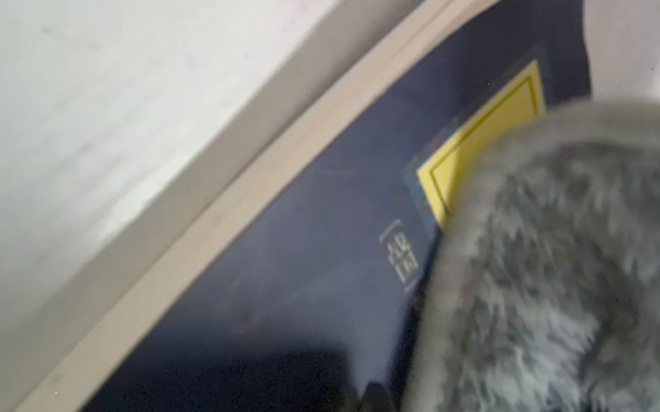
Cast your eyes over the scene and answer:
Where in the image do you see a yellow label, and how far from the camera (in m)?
[480, 140], 0.112 m

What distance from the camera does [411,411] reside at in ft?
0.395

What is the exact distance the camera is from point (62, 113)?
0.063 m

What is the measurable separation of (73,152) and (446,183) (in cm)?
6.7

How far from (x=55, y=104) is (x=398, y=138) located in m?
0.052

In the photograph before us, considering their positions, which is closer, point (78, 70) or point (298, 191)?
point (78, 70)

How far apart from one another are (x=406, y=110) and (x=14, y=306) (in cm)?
5.9

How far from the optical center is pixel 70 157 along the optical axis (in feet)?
0.215

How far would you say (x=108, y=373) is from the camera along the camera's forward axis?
7.6cm

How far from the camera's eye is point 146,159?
72 mm

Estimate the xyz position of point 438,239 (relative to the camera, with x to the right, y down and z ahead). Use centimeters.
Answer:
(2.1, 0.5, 11.4)

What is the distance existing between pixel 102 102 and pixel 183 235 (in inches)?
0.83

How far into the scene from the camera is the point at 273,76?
7.9cm

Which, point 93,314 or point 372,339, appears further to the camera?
point 372,339

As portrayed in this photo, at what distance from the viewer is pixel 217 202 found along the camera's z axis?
81mm

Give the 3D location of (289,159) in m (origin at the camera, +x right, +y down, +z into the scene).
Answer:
(-0.006, -0.007, 0.083)

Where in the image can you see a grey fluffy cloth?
(613,273)

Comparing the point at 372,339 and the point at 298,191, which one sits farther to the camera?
the point at 372,339

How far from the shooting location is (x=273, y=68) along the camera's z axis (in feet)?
0.259
